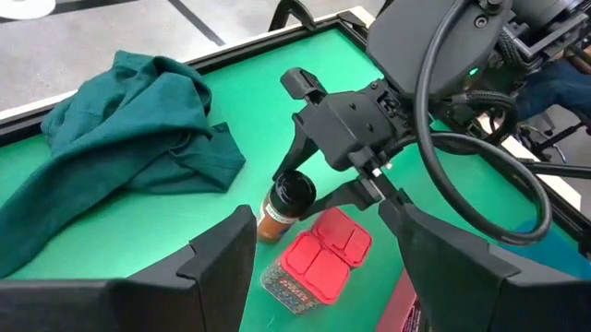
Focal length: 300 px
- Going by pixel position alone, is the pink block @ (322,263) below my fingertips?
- yes
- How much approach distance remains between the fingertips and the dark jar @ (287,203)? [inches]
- 6.5 inches
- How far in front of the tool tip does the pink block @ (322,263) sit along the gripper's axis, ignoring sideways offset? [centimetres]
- 15.0 centimetres
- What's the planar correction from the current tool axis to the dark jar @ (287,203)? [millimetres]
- left: 21 millimetres, down: 76 millimetres
